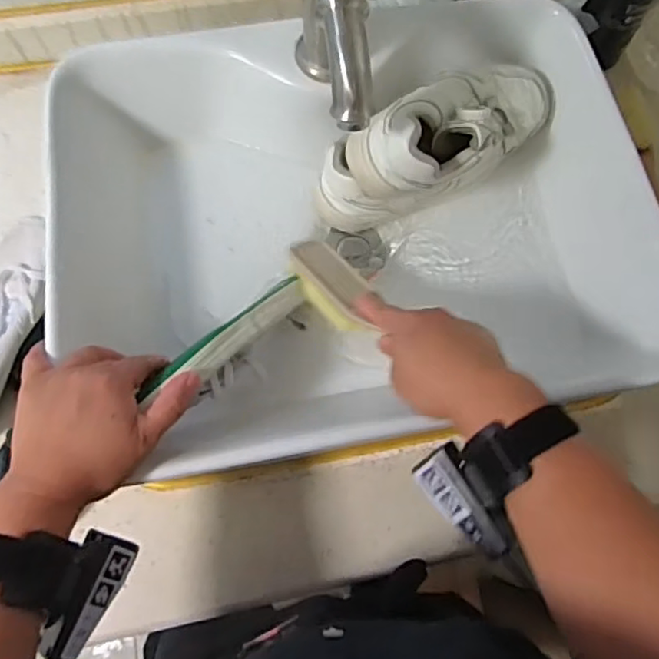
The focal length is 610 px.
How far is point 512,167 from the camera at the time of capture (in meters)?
0.593

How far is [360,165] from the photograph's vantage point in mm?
484

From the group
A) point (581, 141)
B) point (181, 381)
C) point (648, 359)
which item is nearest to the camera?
point (181, 381)

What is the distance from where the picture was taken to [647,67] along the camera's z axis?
25.65 inches

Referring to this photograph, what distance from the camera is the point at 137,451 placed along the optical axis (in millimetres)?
394

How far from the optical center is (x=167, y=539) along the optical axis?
1.753 feet

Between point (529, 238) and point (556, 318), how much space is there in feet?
0.278

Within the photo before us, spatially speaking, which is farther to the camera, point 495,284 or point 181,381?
point 495,284

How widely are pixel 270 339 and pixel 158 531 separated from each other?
0.181m

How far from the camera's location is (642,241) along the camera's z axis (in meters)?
0.487

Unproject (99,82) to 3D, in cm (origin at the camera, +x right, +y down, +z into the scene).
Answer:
(-19.9, -21.6, 52.0)

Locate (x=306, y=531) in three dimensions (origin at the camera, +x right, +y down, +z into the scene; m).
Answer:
(-0.018, 0.162, 0.527)

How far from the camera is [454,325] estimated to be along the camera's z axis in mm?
403

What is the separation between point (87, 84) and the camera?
516 mm

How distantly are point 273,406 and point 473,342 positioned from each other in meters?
0.175

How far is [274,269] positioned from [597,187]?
0.989 feet

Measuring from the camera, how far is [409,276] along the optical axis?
570 millimetres

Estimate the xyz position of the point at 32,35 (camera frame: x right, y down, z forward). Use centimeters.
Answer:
(-31.2, -31.2, 62.8)

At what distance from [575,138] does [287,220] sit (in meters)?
0.280

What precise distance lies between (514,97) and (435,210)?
130mm

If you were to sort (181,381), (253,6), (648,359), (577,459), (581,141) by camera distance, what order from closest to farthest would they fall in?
(577,459) → (181,381) → (648,359) → (581,141) → (253,6)

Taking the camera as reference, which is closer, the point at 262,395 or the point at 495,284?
the point at 262,395

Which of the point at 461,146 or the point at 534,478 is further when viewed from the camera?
the point at 461,146
